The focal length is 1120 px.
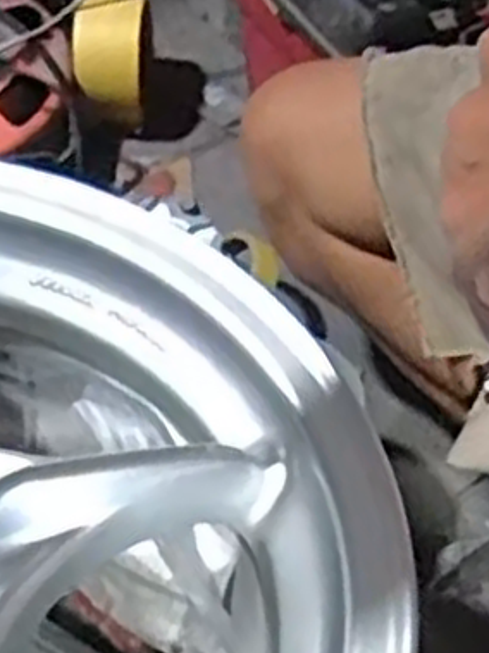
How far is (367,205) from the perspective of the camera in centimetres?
64.1

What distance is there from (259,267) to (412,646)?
475 millimetres

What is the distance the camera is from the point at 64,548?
0.374m

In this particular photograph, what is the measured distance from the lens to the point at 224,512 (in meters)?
0.408

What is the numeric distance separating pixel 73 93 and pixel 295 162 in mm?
271

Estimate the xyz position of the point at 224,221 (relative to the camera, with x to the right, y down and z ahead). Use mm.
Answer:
(-14, -75, 819)

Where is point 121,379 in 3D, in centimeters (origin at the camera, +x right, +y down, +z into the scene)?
(-5.3, 2.3, 48.6)

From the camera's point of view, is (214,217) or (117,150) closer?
(214,217)

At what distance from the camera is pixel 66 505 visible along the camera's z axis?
377 millimetres

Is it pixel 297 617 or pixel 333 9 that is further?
pixel 333 9

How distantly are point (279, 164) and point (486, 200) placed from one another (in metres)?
0.438

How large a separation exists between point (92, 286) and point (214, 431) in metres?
0.082

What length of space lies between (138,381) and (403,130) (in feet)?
0.701

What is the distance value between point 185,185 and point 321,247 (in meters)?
0.267

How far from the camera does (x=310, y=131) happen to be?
25.61 inches

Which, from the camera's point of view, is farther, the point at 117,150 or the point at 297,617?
the point at 117,150

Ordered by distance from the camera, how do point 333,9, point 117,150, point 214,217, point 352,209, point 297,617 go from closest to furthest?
point 297,617 → point 352,209 → point 333,9 → point 214,217 → point 117,150

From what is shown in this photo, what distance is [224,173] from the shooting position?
2.873ft

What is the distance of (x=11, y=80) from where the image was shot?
0.839 meters

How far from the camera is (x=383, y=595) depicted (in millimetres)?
355

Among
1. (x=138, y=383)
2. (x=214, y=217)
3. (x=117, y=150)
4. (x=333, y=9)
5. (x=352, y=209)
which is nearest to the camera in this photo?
(x=138, y=383)

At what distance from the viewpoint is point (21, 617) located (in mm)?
362

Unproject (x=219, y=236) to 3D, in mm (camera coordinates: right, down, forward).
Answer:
(-17, -63, 813)
